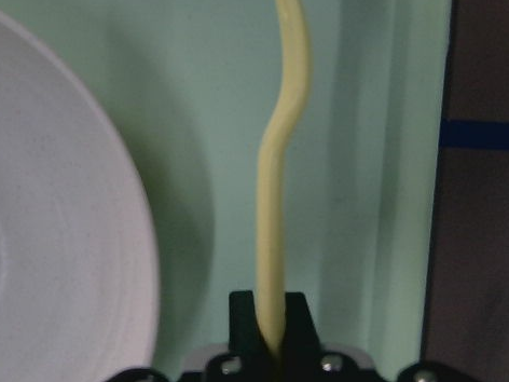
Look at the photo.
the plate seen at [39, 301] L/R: left
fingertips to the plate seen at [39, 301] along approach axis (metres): 0.026
